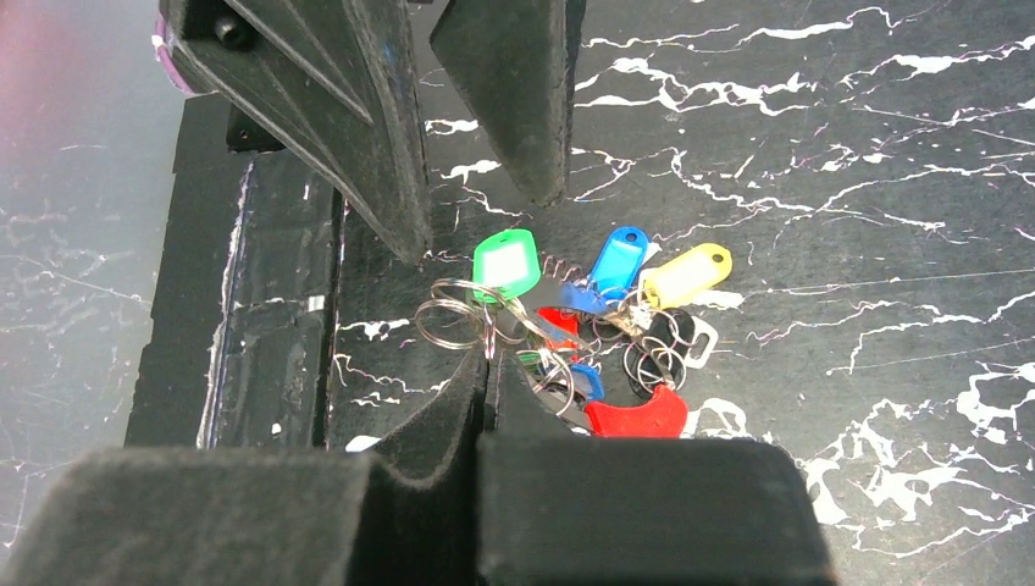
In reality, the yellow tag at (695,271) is 0.9 inches wide.
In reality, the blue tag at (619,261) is 0.9 inches wide.
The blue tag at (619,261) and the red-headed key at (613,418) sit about 4.7 inches from each other.
